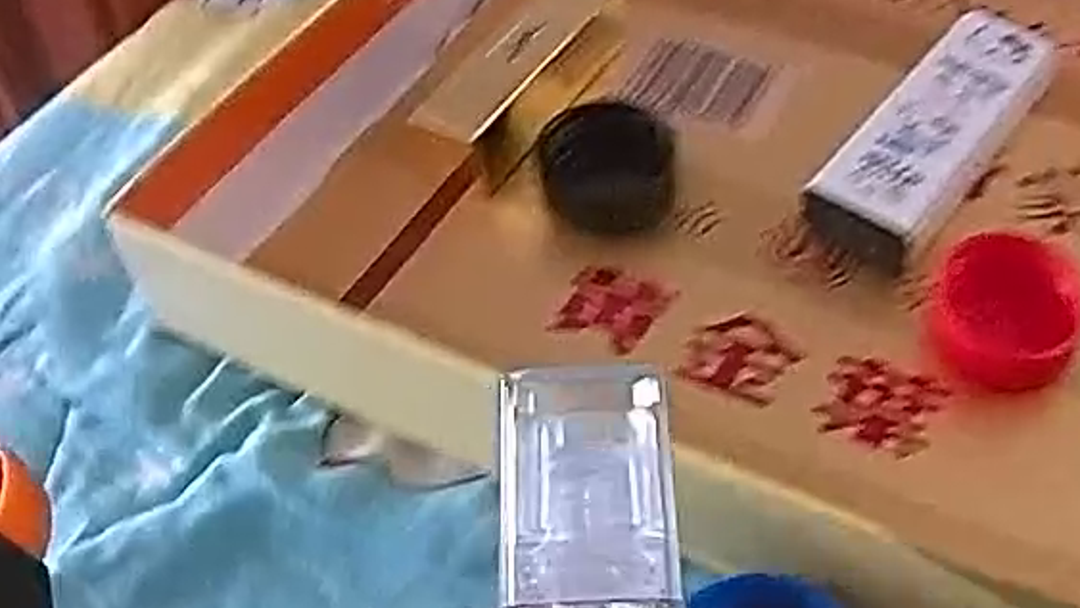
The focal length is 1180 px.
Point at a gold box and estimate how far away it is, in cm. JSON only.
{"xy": [520, 73], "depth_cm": 25.0}
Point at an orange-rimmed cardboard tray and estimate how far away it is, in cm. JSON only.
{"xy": [307, 311], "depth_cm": 19.4}
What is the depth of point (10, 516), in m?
0.144
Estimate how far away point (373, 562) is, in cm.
19.7
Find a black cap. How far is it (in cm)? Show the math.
Location: (610, 163)
Edge pixels: (536, 178), (679, 164)
Size in the image = √((679 - 536)² + (178 - 164)²) = 144 px
Actual size ≈ 3.0 cm
Depth = focal length · actual size / size in the image = 1180 · 3.0 / 144 = 24.6 cm
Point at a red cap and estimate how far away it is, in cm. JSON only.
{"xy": [1009, 311], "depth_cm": 21.9}
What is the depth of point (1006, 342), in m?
0.217
